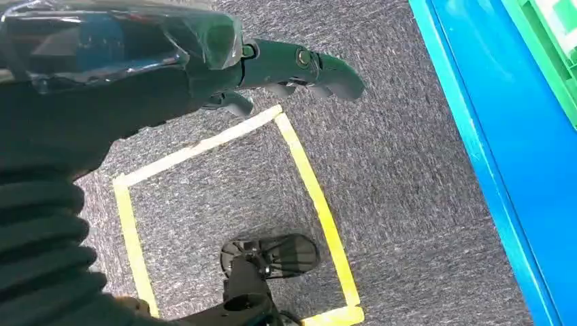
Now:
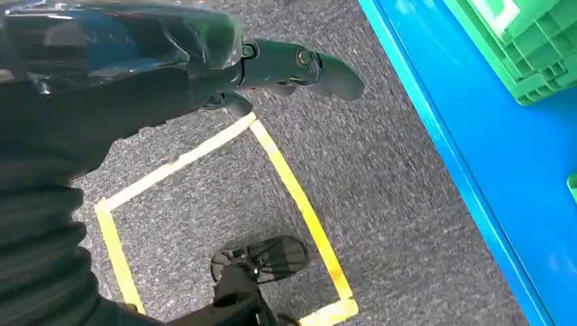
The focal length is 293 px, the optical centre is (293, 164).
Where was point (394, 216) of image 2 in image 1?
[413, 228]
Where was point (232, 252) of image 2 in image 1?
[243, 244]
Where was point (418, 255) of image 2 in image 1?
[433, 272]
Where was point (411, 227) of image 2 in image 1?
[429, 242]
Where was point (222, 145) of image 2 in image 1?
[245, 135]
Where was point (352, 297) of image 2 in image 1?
[359, 304]
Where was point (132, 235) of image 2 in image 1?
[146, 213]
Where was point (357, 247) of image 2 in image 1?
[371, 255]
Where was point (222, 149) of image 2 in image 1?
[244, 139]
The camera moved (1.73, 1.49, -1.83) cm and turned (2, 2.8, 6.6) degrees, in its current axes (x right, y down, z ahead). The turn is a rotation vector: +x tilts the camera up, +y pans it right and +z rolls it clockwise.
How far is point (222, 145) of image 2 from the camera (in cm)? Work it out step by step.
Match in image 1: (245, 135)
Lens distortion: small
Corrected for the turn = (245, 135) rotated by (-2, -2.8, -6.6) degrees = (228, 152)
Disparity in y = 152 − 145 = 7 px, too small to triangulate
Estimated depth ≈ 68.9 cm
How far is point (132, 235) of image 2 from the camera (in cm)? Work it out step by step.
Match in image 1: (146, 213)
Lens distortion: small
Corrected for the turn = (146, 213) rotated by (-2, -2.8, -6.6) degrees = (134, 243)
Disparity in y = 243 − 235 = 8 px, too small to triangulate
Estimated depth ≈ 69.3 cm
